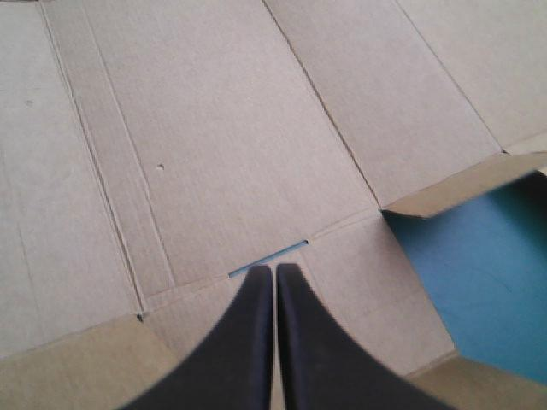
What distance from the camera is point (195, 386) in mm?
65

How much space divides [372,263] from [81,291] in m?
0.19

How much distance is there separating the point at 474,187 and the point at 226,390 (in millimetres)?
242

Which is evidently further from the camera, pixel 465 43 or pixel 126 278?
pixel 465 43

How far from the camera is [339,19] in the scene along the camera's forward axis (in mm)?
380

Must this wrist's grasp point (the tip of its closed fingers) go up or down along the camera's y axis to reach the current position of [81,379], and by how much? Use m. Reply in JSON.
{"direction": "down", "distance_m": 0.070}

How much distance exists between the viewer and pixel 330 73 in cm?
35.6

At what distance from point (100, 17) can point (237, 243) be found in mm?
226

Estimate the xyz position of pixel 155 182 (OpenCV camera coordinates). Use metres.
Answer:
(-0.082, -0.001, 0.306)

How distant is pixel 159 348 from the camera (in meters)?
0.26

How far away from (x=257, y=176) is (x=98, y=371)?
0.16 metres

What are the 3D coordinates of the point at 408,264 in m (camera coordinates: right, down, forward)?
(0.097, 0.057, 0.299)

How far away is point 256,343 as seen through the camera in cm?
7.8

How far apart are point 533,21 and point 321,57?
211 millimetres

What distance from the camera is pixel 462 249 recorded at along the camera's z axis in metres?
0.31

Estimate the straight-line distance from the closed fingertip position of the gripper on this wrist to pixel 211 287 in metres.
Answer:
0.17

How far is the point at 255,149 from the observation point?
32.3cm

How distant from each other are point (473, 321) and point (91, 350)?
24.3 centimetres

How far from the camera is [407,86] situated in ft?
1.17

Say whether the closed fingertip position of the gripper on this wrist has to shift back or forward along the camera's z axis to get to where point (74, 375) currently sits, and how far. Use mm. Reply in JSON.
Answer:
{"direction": "forward", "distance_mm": 105}

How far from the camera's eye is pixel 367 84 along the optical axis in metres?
0.35

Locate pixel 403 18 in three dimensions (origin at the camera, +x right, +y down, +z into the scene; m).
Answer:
(0.121, -0.151, 0.386)

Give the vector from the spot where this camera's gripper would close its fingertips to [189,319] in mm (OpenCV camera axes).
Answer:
(-53, 56, 152)
